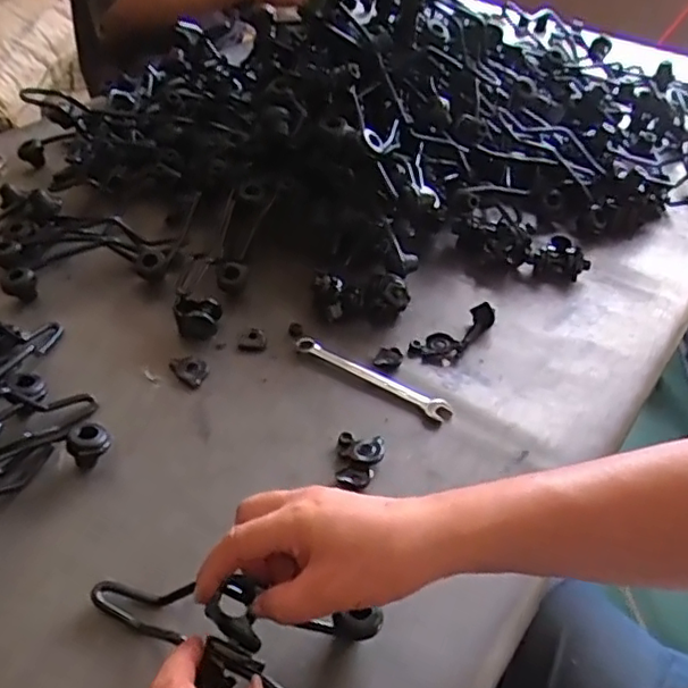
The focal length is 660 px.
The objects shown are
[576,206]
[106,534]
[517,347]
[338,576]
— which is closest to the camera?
[338,576]

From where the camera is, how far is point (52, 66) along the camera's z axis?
1.803m

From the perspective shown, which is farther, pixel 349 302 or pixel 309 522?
pixel 349 302

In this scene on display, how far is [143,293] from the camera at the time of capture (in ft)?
2.376

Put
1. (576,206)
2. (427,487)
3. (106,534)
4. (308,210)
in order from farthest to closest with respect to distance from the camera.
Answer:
1. (576,206)
2. (308,210)
3. (427,487)
4. (106,534)

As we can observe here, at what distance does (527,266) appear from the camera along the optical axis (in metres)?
0.781

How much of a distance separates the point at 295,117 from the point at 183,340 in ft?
0.925

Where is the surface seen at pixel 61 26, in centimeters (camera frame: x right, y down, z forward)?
(-76.0, -85.5, 178.9)

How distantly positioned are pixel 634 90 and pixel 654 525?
0.800m

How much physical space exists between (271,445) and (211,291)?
0.206 meters

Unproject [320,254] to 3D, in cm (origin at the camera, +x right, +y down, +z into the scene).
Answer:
(-2.7, -10.2, 76.4)

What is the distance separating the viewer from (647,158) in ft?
3.079

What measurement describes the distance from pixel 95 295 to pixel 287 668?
1.496 feet

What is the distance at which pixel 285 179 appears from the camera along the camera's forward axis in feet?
2.455

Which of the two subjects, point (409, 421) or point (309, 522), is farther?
point (409, 421)

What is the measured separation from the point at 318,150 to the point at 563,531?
0.509 meters

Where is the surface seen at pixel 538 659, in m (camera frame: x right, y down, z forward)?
(0.158, 0.256, 0.539)

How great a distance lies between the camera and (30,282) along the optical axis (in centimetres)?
68.7

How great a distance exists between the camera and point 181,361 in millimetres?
643

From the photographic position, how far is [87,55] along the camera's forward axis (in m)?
1.283

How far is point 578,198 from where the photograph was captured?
849 millimetres

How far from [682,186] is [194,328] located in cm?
68.7

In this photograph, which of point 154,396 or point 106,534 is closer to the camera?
point 106,534
